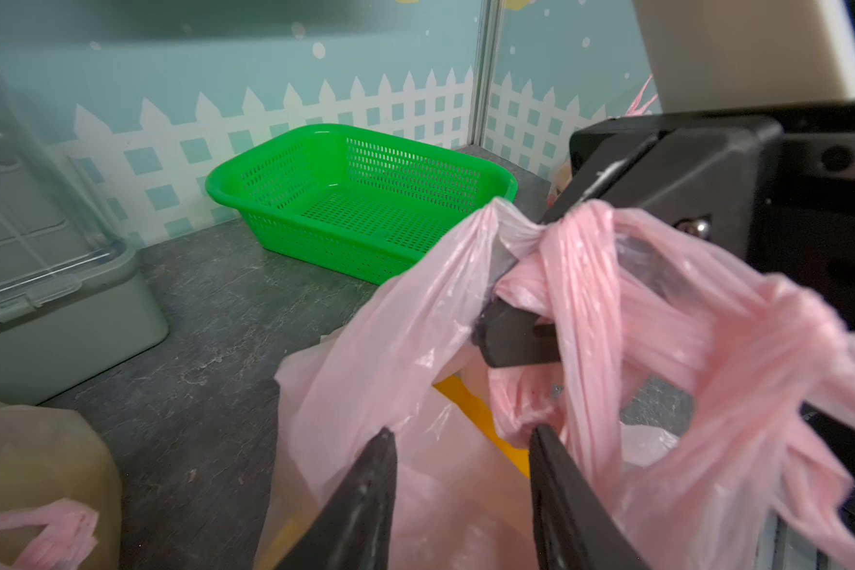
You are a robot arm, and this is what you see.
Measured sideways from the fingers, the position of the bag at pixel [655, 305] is 4.6cm right.
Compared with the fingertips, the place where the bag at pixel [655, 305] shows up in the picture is higher.
